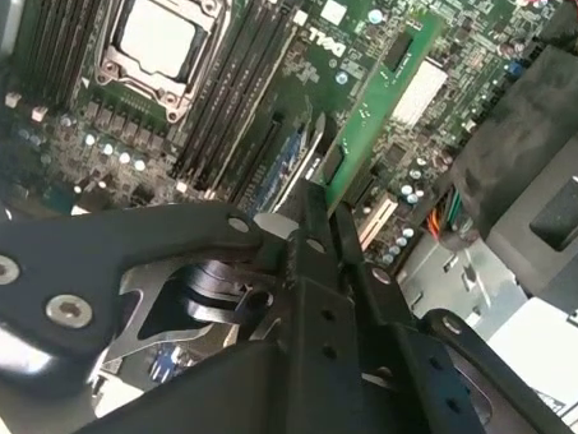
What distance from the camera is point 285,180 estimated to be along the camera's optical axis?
318mm

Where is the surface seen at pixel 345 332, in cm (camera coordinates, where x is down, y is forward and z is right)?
(2.1, 9.2, 1.0)

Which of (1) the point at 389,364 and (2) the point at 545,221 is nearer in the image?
(1) the point at 389,364

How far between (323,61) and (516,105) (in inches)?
4.95

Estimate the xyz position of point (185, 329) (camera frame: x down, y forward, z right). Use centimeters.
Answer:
(2.5, 10.9, -2.2)

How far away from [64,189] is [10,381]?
14.48 inches

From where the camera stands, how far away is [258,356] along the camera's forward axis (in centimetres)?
8.7

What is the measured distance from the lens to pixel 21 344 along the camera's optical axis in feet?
0.219

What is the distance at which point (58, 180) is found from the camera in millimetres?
404

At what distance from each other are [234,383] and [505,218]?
216mm

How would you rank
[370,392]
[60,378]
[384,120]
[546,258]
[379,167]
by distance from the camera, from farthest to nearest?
[379,167] > [546,258] > [384,120] > [370,392] > [60,378]

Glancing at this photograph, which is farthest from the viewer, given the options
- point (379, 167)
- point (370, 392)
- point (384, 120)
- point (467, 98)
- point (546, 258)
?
point (379, 167)

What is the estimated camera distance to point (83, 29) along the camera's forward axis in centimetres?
34.9

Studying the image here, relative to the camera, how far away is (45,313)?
7.1cm

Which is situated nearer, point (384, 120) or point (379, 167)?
point (384, 120)

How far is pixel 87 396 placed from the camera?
75 mm

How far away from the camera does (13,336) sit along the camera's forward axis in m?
0.067

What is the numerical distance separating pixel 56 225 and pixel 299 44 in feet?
0.927

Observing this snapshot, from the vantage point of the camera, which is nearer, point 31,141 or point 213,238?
point 213,238

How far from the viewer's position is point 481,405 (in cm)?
10.7

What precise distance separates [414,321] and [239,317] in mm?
41

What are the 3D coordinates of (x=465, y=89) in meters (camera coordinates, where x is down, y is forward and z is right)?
(-0.086, 0.346, 0.119)

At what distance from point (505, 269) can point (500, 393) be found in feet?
0.609
